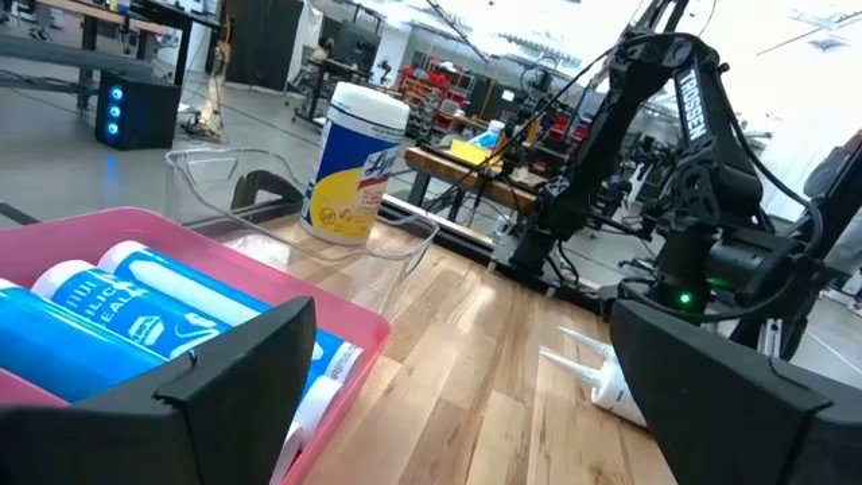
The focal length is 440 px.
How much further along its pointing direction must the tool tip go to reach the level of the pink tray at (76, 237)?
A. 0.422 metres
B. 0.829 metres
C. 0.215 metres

C

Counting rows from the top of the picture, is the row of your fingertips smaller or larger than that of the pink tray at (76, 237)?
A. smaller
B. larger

B

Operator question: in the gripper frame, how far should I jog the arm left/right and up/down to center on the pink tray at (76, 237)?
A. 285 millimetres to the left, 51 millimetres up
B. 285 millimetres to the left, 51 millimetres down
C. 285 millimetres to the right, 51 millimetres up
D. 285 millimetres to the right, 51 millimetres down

B

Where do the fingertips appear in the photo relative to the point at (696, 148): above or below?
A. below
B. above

A

